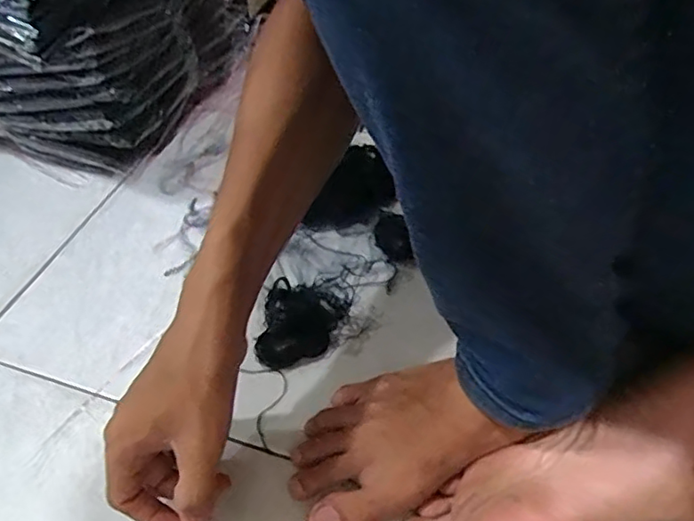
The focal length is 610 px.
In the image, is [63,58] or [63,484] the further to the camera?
[63,58]

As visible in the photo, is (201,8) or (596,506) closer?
(596,506)

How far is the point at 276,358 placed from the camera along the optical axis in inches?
17.94

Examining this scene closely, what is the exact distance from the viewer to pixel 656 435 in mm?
358

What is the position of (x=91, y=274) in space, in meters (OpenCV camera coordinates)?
(-0.228, 0.013, 0.529)

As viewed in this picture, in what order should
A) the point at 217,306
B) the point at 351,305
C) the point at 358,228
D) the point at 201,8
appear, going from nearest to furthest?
1. the point at 217,306
2. the point at 351,305
3. the point at 358,228
4. the point at 201,8

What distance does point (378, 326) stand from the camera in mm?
490

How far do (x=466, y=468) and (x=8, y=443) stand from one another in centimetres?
31.6

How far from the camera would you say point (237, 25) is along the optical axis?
0.769 meters

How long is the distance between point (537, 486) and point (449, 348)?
14.5 centimetres

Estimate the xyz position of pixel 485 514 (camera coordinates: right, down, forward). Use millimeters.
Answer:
(78, 143, 339)

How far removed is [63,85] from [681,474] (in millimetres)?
559

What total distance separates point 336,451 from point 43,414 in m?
0.220

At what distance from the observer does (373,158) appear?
1.957 feet

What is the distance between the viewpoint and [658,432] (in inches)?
14.12

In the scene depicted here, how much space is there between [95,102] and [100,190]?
8.8cm

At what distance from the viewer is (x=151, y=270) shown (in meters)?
0.527

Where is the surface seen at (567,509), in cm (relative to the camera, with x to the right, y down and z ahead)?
(11.9, 13.6, 33.1)

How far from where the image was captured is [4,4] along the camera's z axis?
477 mm

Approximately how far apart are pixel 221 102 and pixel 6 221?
0.280 meters

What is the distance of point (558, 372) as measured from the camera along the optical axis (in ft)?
1.156

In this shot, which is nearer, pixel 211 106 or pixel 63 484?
pixel 63 484

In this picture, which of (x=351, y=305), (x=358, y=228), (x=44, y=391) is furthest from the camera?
(x=358, y=228)
